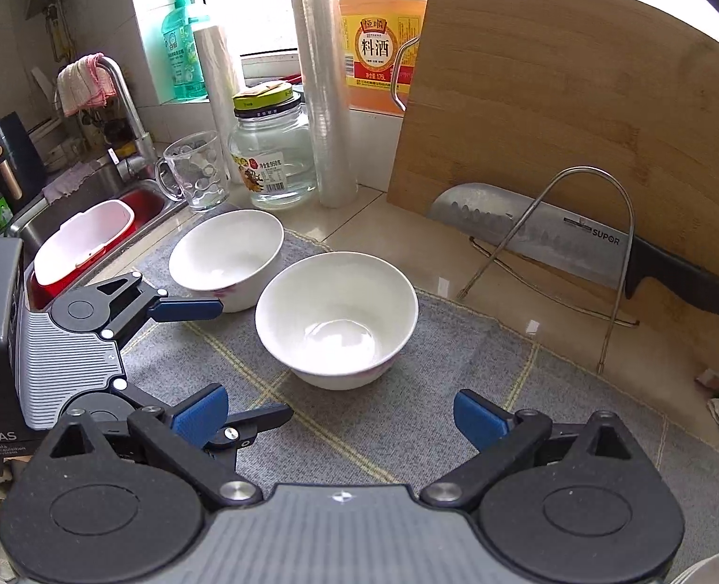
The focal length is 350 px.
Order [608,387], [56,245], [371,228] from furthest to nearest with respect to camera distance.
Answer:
1. [56,245]
2. [371,228]
3. [608,387]

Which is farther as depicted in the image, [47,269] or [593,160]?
[47,269]

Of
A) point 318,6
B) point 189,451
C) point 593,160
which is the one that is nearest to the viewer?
point 189,451

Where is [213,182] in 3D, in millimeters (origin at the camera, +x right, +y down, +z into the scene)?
(-191, -147, 418)

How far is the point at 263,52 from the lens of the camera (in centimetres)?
54.8

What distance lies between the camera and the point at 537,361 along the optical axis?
250mm

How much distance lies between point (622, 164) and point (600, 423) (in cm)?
21.2

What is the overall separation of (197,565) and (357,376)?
0.568 ft

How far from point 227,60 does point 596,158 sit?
0.427m

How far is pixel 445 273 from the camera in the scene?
0.325 metres

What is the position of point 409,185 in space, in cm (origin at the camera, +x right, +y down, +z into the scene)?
(4.4, -9.4, 29.8)

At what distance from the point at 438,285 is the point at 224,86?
0.370m

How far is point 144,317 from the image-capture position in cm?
18.9

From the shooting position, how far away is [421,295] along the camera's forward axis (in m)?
0.304

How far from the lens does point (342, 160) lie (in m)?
0.378

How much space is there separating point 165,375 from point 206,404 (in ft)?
0.629

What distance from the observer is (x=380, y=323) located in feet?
0.878

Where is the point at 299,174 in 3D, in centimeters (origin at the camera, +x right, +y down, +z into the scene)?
(-7.0, -14.3, 40.2)

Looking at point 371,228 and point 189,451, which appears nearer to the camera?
point 189,451

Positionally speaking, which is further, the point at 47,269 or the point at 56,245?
the point at 56,245

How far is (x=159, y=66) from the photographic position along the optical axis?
558 millimetres

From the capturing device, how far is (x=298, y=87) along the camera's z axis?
39.6 centimetres

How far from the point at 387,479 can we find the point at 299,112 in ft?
1.265
